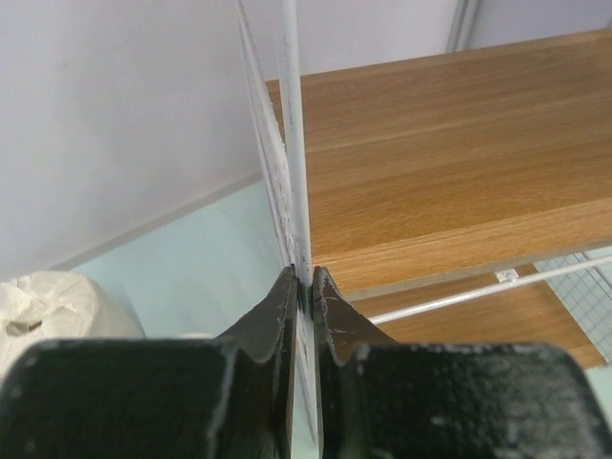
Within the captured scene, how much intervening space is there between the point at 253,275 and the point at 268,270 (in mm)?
19

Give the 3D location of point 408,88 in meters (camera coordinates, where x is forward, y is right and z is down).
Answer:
(0.264, 0.071, -0.102)

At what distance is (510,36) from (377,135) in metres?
0.524

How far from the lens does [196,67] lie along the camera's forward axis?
17.24 inches

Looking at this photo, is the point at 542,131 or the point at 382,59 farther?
the point at 382,59

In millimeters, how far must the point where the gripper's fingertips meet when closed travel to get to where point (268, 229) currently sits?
365

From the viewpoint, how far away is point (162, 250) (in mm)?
495

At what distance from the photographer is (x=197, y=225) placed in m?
0.520

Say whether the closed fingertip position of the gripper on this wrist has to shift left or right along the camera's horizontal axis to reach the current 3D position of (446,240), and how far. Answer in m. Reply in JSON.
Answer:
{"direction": "right", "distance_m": 0.068}

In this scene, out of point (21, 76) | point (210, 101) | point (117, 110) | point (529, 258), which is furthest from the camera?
point (210, 101)

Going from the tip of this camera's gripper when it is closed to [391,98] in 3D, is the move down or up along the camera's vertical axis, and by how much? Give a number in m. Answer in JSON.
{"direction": "up", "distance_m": 0.110}

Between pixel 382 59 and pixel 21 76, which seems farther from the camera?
pixel 382 59

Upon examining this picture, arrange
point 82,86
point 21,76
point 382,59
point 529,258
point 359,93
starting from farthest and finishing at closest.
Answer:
1. point 382,59
2. point 82,86
3. point 21,76
4. point 359,93
5. point 529,258

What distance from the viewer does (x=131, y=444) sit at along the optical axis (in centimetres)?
2.9

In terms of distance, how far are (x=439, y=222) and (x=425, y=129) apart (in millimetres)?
75

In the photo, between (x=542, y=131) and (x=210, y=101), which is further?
(x=210, y=101)

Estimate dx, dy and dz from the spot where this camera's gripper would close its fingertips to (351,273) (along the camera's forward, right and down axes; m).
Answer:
(0.022, 0.021, 0.001)

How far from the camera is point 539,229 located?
181mm

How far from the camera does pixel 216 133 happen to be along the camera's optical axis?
0.507 meters

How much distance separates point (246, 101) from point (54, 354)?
0.507 m

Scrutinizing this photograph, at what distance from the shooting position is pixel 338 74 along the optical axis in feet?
0.934

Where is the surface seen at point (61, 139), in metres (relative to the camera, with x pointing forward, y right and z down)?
(0.407, -0.272, -0.103)

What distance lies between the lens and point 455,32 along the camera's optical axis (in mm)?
638

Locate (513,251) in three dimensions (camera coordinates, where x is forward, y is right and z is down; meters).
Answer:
(0.176, 0.096, 0.009)

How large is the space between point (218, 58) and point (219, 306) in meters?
0.295

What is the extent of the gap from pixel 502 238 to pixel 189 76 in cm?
39.8

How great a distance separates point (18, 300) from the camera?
1.053 ft
